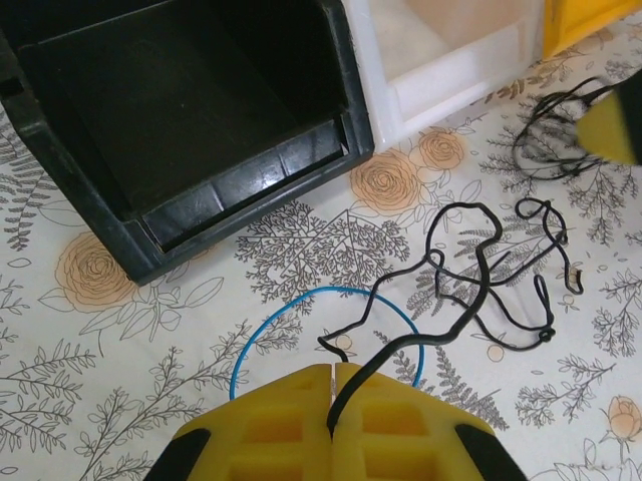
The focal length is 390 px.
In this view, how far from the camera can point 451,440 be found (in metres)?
0.06

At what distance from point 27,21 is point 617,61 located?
37.1cm

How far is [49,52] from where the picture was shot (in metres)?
0.22

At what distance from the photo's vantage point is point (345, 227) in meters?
0.20

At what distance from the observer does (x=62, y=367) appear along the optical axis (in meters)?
0.16

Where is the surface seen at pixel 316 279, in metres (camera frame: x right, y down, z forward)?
(-0.004, 0.018, 0.189)

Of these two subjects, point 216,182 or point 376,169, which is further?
point 376,169

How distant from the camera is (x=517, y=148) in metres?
0.23

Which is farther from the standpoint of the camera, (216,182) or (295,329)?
(295,329)

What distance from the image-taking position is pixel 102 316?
0.563 ft

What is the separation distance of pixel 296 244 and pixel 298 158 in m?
0.04

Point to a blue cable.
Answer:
(301, 298)

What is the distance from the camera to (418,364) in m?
0.18

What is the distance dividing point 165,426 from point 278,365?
0.05m

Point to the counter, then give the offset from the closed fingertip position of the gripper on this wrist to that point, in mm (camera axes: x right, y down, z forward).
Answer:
(120, 332), offset (-91, 6, 76)

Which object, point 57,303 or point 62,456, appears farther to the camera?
point 57,303

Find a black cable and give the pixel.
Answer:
(482, 285)

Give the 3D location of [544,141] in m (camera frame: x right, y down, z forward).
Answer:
(0.135, -0.061, 0.238)

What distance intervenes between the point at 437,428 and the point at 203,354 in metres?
0.13

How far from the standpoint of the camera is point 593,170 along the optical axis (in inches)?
9.21
